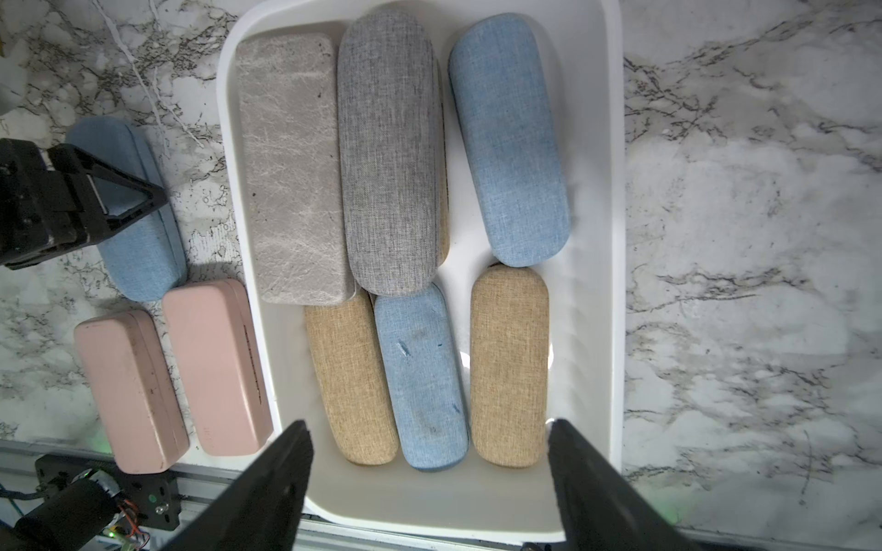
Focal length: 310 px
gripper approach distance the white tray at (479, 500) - 82 mm.
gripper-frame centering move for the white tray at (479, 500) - Right by 37 mm, down by 176 mm.
